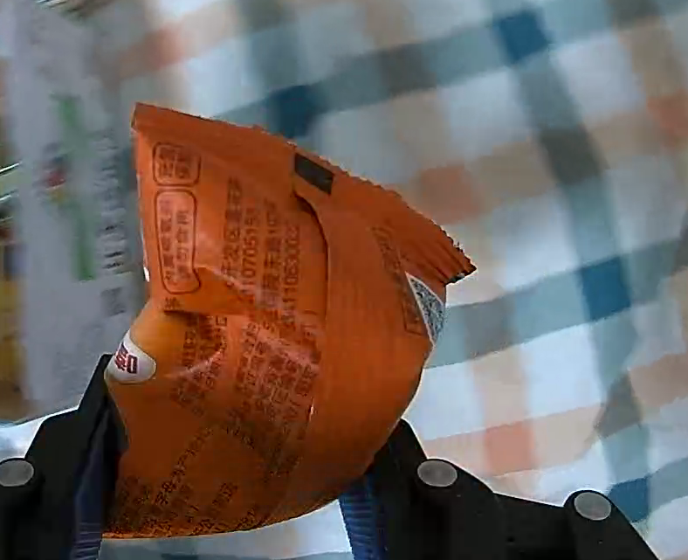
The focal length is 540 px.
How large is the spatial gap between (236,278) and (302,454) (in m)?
0.028

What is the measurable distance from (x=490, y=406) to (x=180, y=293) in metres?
0.242

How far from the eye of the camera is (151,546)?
0.327 metres

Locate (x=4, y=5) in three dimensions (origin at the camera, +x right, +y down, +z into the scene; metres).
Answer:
(-0.181, -0.152, 0.225)

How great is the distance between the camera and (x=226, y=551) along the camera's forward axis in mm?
317

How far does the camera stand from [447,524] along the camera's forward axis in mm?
69

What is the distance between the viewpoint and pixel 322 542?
1.000 feet

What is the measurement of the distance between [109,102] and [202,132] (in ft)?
0.940

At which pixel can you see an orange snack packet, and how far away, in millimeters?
(271, 338), 75 millimeters

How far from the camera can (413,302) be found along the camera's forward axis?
0.081 metres

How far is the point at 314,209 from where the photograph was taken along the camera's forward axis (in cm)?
7.9

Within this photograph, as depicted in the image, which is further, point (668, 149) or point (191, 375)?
point (668, 149)

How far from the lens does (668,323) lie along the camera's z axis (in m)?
0.270

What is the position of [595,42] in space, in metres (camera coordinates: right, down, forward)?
(0.148, -0.125, 0.258)

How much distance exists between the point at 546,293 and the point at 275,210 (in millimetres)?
233

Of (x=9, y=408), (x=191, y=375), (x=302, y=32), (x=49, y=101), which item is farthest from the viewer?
(x=302, y=32)

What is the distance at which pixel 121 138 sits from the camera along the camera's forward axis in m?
0.321

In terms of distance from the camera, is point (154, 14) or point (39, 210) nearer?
point (39, 210)
